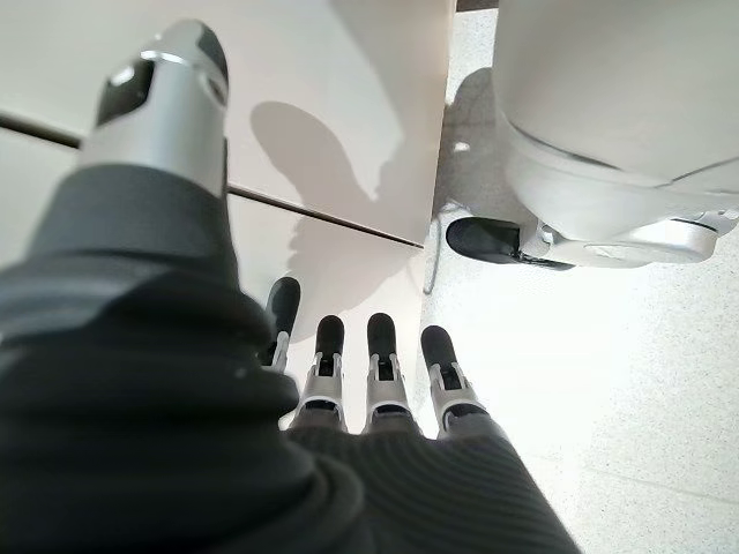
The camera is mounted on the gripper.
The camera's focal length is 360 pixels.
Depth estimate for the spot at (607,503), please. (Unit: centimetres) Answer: 51.8 cm
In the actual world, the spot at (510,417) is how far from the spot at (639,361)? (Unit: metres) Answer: 0.184 m
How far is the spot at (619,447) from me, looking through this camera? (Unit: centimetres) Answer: 50.9 cm
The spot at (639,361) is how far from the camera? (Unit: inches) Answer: 19.6 in
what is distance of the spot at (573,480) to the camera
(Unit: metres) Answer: 0.530 m
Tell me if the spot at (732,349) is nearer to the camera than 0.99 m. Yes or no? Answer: Yes
